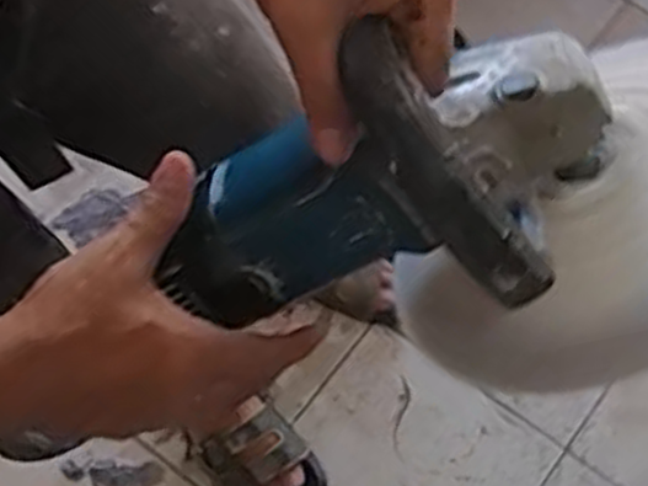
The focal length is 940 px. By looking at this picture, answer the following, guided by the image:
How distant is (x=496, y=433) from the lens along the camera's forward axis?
1.140 metres

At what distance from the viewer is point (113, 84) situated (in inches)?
24.85

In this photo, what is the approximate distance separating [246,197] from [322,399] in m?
0.718

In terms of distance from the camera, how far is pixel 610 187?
0.483m

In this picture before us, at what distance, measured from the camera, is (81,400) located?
0.452 m

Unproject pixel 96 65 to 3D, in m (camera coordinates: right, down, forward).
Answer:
(-0.135, -0.108, 0.620)

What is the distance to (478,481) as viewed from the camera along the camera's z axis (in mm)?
1123

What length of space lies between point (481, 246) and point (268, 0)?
133 mm

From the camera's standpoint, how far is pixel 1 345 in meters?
0.436

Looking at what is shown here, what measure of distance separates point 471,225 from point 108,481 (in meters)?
0.933

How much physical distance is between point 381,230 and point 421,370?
726 mm

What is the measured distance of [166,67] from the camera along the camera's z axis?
644 millimetres

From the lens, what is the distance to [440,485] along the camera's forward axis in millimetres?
1134

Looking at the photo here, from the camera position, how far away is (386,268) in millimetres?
1215

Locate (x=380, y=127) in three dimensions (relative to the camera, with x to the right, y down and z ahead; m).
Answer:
(0.024, -0.046, 0.383)

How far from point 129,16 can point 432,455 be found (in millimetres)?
708

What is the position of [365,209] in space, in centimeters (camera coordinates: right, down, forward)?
(2.2, -1.7, 48.0)
